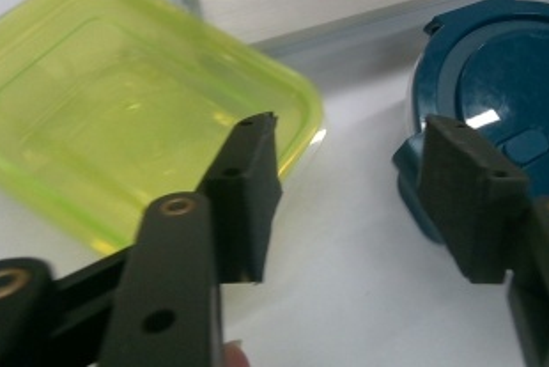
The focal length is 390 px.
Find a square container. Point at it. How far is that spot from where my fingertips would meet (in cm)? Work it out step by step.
Where the fingertips would meet: pixel (341, 137), depth ≈ 10.8 cm
Square container: pixel (115, 109), depth ≈ 21.5 cm
Forward = object depth - fingertip depth = 21.5 - 10.8 = 10.7 cm
Right of the fingertips ≈ -12.2 cm
Down from the fingertips ≈ -2.1 cm
Distance = sqrt(forward^2 + right^2 + down^2) = sqrt(10.7^2 + (-12.2)^2 + (-2.1)^2) = 16.4 cm
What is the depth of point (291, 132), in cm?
17.6
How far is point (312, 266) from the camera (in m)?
0.194
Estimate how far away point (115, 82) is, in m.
0.222
